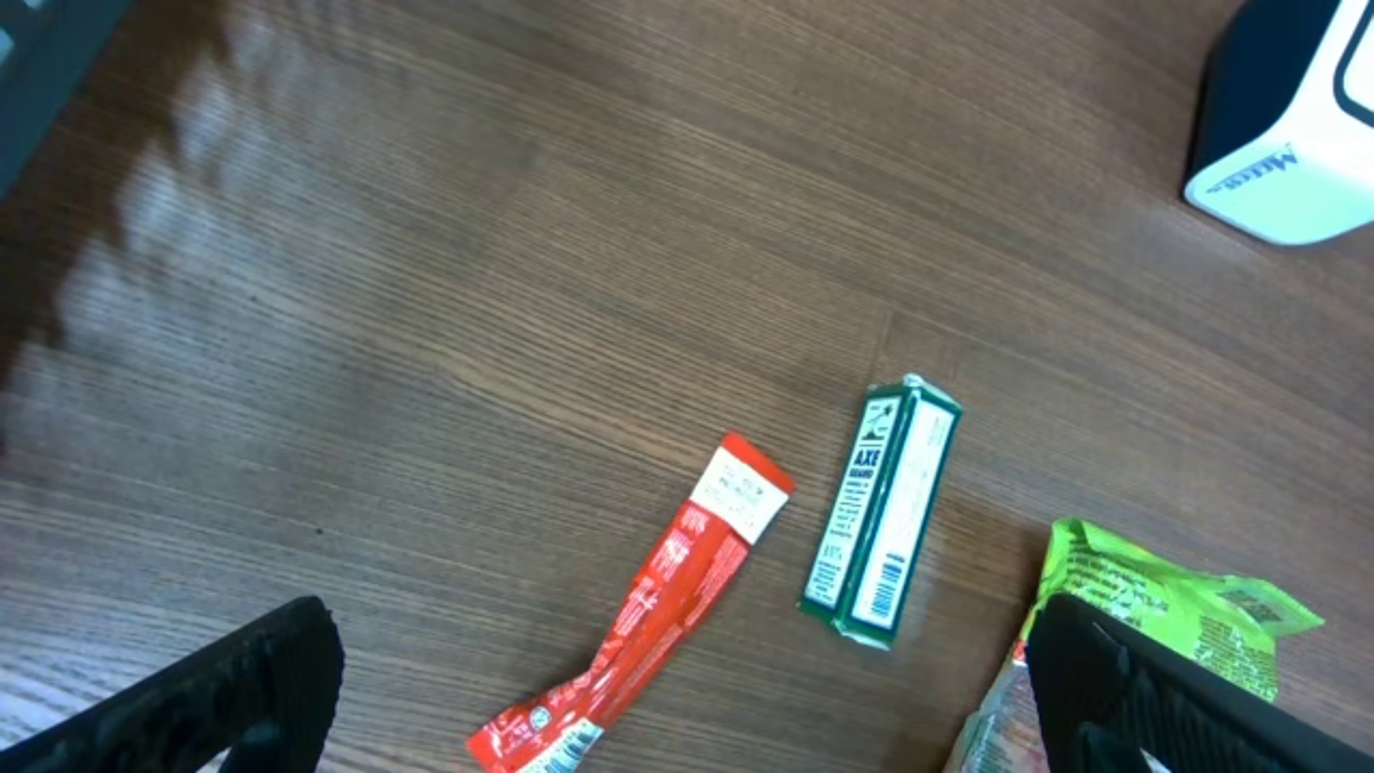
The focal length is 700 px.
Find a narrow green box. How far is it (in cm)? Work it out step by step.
Position in the image: (904, 436)
Endpoints: (842, 634), (924, 381)
Apparent size = √((924 − 842)² + (634 − 381)²) = 266 px
True size ≈ 9.9 cm
Distance = focal length × true size ÷ apparent size = 700 × 9.9 ÷ 266 = 26.1 cm
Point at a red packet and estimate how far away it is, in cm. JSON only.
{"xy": [537, 739], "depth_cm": 23.8}
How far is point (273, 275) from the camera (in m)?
0.24
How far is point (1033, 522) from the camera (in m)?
0.31
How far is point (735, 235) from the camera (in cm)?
28.8
